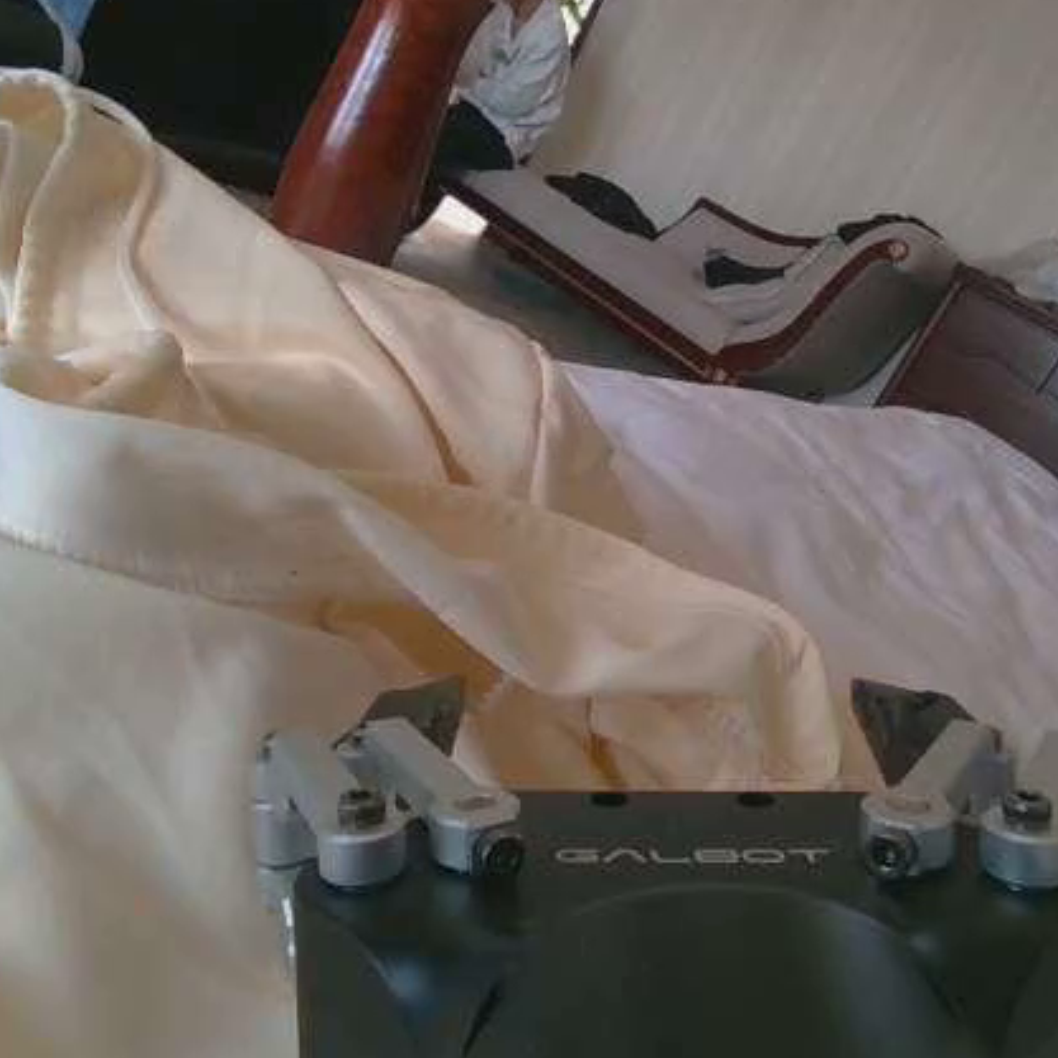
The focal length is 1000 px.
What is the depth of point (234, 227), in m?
0.342
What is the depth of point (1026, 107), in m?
3.309
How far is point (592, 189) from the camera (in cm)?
401.9
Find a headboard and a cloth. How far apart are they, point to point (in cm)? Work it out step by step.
Headboard: at (359, 158), depth ≈ 70.8 cm
Cloth: at (516, 69), depth ≈ 358.8 cm
Gap in the image plane ≈ 125.5 cm
Depth gap = 358.8 - 70.8 = 288.0 cm
Distance = √(gap in the image plane² + depth gap²) = √(125.5² + 288.0²) = 314.2 cm
